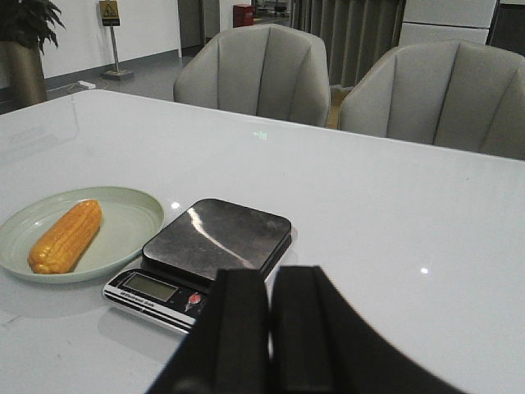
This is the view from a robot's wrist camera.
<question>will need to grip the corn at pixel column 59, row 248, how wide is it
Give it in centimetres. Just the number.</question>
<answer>4</answer>
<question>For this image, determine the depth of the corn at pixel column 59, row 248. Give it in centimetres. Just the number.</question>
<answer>44</answer>
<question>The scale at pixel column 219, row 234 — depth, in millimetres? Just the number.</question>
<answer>474</answer>
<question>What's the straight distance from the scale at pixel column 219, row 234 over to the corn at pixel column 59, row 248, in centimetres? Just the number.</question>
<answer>17</answer>
